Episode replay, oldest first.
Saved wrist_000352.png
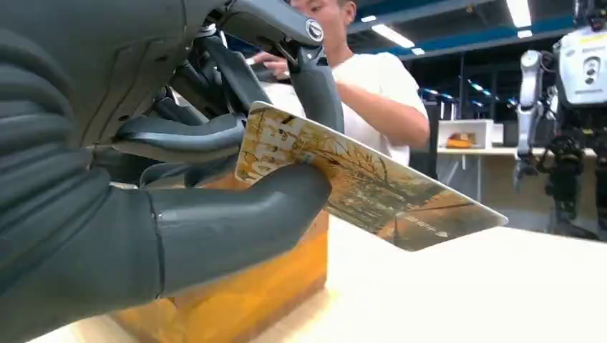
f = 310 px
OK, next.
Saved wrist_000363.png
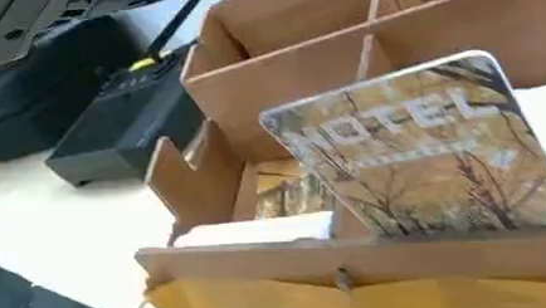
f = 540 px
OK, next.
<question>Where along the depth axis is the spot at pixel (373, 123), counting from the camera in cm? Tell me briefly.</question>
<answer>About 10cm from the camera.</answer>
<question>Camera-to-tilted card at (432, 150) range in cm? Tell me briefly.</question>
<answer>10cm or so.</answer>
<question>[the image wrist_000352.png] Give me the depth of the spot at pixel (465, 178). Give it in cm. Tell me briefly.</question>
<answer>The camera is 149cm from the spot at pixel (465, 178).</answer>
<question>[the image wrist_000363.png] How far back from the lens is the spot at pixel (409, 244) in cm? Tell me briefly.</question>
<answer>It's roughly 13cm from the lens.</answer>
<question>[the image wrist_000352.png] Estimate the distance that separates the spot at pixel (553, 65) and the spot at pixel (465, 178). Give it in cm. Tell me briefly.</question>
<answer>Approximately 61cm.</answer>
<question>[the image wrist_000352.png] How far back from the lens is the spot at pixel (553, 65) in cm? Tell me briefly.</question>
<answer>Roughly 103cm from the viewpoint.</answer>
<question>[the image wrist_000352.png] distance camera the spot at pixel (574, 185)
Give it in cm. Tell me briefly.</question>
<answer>100cm or so.</answer>
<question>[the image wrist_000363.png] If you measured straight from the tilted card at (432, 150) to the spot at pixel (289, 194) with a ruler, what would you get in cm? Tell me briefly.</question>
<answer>They're about 13cm apart.</answer>
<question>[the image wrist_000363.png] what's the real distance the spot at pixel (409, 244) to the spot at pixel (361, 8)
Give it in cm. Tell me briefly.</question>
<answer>Roughly 13cm in a straight line.</answer>
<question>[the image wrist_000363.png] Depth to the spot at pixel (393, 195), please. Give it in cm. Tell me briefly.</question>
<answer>About 12cm.</answer>
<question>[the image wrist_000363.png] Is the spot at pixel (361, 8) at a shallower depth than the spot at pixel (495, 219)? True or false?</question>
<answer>false</answer>
